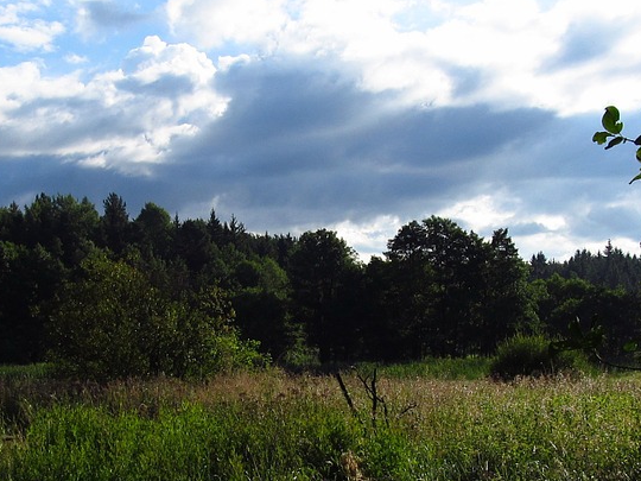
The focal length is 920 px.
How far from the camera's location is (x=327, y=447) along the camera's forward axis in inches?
333

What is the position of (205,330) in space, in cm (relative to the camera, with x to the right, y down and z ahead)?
(-245, 193, 1948)

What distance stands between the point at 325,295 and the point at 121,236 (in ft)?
89.0

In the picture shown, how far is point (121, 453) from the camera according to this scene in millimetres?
7971

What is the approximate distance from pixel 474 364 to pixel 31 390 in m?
16.8

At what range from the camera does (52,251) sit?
6517 centimetres

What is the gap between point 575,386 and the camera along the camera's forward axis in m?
13.3

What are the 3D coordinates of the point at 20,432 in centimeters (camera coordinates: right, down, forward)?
(-374, 240, 1105)

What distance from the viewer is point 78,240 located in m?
67.5

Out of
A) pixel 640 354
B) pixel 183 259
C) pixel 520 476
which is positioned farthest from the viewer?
pixel 183 259

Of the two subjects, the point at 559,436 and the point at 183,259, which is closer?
the point at 559,436

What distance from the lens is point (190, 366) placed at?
19116 millimetres

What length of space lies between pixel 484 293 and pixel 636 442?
40735mm

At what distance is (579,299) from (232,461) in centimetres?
5108

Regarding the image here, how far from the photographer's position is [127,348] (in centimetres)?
1860

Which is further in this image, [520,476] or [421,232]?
[421,232]

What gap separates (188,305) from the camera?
68.2 ft

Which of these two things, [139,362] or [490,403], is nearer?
[490,403]

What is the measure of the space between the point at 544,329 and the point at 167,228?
42.3 m

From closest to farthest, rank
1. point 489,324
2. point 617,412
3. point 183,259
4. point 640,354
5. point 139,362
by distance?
point 640,354 < point 617,412 < point 139,362 < point 489,324 < point 183,259

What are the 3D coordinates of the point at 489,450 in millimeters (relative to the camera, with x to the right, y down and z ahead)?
(1489, 1884, 8437)

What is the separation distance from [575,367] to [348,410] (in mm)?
13047

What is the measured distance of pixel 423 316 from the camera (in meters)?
48.6
